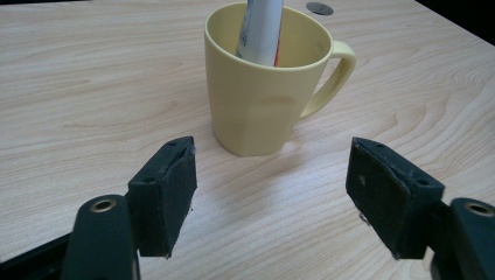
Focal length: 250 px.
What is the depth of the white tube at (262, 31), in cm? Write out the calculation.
Real span ≈ 2.3 cm
Edges: (240, 29), (279, 33)
Span in pixels = √((279 − 240)² + (33 − 29)²) = 39 px
Depth = focal length × real span / span in pixels = 250 × 2.3 / 39 = 14.7 cm
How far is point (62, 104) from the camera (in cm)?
23.4
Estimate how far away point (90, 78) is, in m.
0.260
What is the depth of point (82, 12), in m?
0.334
